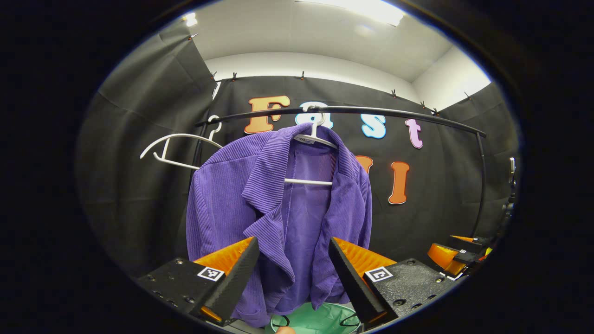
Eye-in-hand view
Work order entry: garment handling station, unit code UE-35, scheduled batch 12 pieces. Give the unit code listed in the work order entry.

UE-35

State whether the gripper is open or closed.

It is open.

For the purple jacket located at (260, 199) and the black clothes rail located at (394, 112), which is farther from the camera?

The black clothes rail

Depth to point (314, 91), please. Answer in inches.

Roughly 35.9 inches

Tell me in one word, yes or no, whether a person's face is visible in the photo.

No

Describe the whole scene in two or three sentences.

A fisheye view shows a purple ribbed jacket on a white hanger hanging from a black rail, with an empty white hanger to its left. Behind it are dark curtains with colourful letters on them, and bright lights on the ceiling above. Two black and orange gripper fingers with square printed markers reach in from the bottom.

